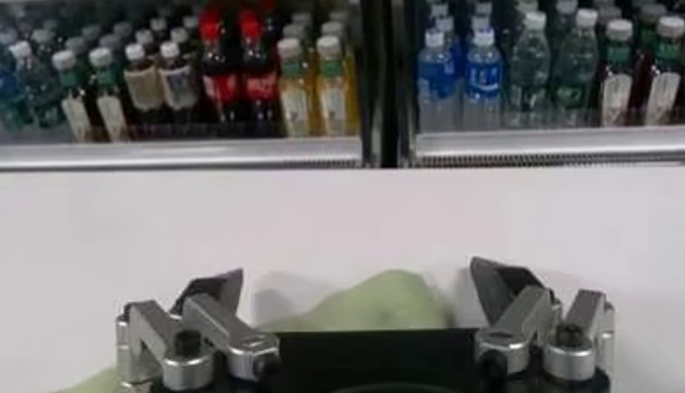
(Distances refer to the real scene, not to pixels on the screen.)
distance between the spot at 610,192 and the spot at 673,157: 82cm
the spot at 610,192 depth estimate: 26cm
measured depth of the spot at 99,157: 111cm
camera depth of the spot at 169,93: 106cm
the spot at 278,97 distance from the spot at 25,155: 52cm
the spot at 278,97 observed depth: 105cm
